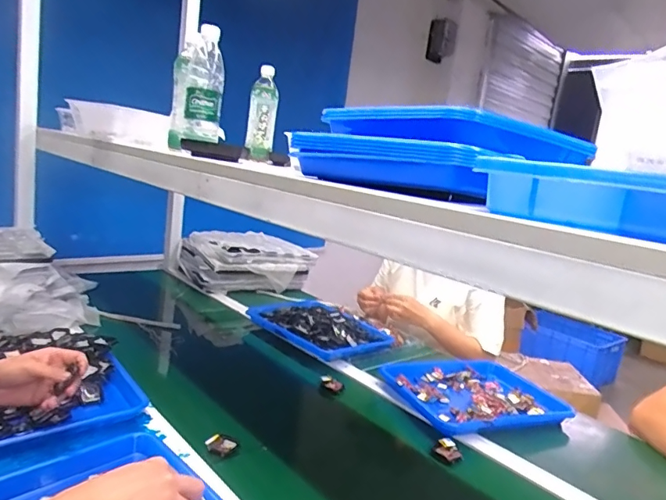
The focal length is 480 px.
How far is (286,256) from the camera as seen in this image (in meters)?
1.496

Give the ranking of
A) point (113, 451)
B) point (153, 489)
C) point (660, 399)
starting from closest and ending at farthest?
point (153, 489)
point (113, 451)
point (660, 399)

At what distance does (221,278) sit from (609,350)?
2038mm

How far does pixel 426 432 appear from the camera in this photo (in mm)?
885

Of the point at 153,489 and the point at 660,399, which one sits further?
the point at 660,399

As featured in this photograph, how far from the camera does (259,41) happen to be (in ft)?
3.211

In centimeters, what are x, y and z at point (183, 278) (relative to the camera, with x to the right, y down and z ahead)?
(-46.8, 8.9, 151.1)

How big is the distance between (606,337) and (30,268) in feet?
8.226

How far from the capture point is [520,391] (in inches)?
38.72

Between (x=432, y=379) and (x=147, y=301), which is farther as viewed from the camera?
(x=147, y=301)

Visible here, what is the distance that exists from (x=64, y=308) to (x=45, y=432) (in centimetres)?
43.6

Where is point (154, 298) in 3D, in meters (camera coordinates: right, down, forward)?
(-0.564, 0.154, 1.526)

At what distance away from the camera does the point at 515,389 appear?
99.0cm

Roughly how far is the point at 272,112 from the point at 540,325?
6.783ft

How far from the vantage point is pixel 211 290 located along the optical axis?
1381 millimetres

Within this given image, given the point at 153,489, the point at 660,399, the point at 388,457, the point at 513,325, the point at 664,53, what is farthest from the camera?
the point at 513,325

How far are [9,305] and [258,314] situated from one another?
0.517 m

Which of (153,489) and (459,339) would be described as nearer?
(153,489)

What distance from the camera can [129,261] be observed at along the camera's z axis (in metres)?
2.011

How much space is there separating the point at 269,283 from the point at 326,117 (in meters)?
0.867

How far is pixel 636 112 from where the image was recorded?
0.314 meters

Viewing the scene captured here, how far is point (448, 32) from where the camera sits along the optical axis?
2658 mm

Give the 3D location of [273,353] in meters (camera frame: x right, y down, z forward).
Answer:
(-0.139, 0.245, 1.142)
